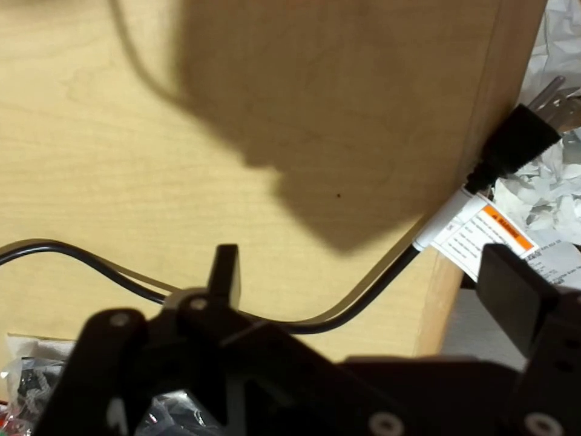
### What's the camera's distance to pixel (x=447, y=148) in cm? No need to be exact.
26 cm

### What's the camera's distance to the wooden table seen at (x=41, y=151) in cm? No need to be exact.
30 cm

### What's the camera's distance to pixel (x=212, y=209) in cm? No need to be exact.
31 cm

